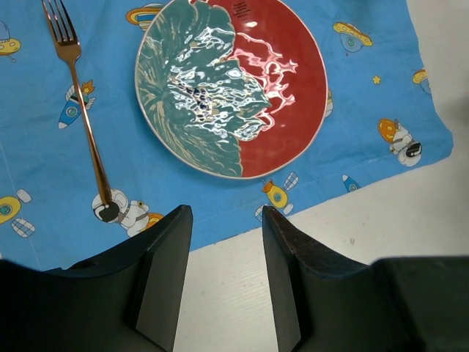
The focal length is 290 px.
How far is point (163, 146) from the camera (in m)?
0.312
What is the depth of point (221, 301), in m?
0.325
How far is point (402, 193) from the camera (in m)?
0.382
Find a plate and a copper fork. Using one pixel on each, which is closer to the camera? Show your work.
Plate: pixel (231, 81), depth: about 32.5 cm
Copper fork: pixel (66, 40), depth: about 29.4 cm
Depths: 29.4 < 32.5
Answer: copper fork
